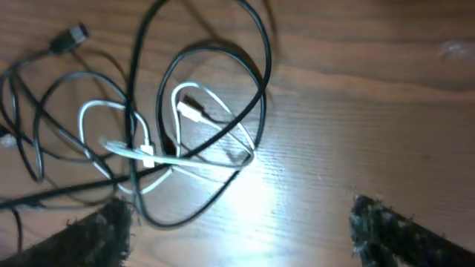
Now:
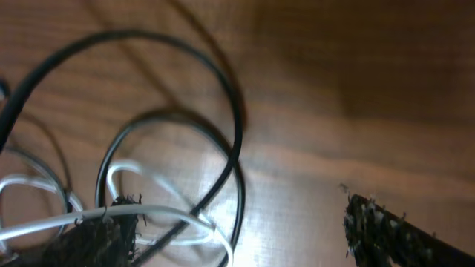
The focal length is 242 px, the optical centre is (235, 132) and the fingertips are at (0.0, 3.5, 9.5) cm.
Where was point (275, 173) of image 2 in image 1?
[289, 87]
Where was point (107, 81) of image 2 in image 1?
[161, 21]
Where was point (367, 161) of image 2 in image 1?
[355, 75]
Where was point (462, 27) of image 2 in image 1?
out of view
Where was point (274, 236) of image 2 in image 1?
[286, 135]
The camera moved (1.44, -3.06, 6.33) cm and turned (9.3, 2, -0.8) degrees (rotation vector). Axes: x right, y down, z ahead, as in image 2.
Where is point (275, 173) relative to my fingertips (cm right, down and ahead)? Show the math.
Same point in image 1: (289, 87)
Lens distortion: small
With the camera's turn undone = (289, 87) rotated by (-9.3, -2, 0.8) degrees = (280, 128)
Disparity in y = 128 − 173 = -45 px
Pixels from centre = 128 − 132 = -4 px
Depth = (focal length × move down − pixels from centre × move ahead) ÷ disparity = (242 × (-3.06) − (-4) × 6.33) ÷ (-45) = (-740.52 − (-25.32)) ÷ (-45) = -715.2 ÷ (-45) = 15.9 cm
Right of the camera = (x − centre x) × depth ÷ focal length = (275 − 235) × 15.9 ÷ 242 = 2.6 cm
Down from the camera = (y − centre y) × depth ÷ focal length = (173 − 132) × 15.9 ÷ 242 = 2.7 cm
Offset = (right, down, depth) − fingertips = (2.6, 2.7, 15.9) − (0.0, 3.5, 9.5) = (2.6, -0.8, 6.4) cm
Between the fingers? no
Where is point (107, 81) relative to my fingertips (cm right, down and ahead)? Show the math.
Same point in image 1: (161, 21)
Lens distortion: small
With the camera's turn undone = (161, 21) rotated by (-9.3, -2, 0.8) degrees = (157, 64)
Disparity in x = 157 − 107 = 50 px
Pixels from centre = 157 − 235 = -78 px
Depth = (focal length × move right − pixels from centre × move ahead) ÷ disparity = (242 × 1.44 − (-78) × 6.33) ÷ 50 = (348.48 − (-493.74)) ÷ 50 = 842.22 ÷ 50 = 16.8 cm
Right of the camera = (x − centre x) × depth ÷ focal length = (107 − 235) × 16.8 ÷ 242 = -8.9 cm
Down from the camera = (y − centre y) × depth ÷ focal length = (81 − 132) × 16.8 ÷ 242 = -3.5 cm
Offset = (right, down, depth) − fingertips = (-8.9, -3.5, 16.8) − (0.0, 3.5, 9.5) = (-8.9, -7.0, 7.3) cm
Between the fingers? no
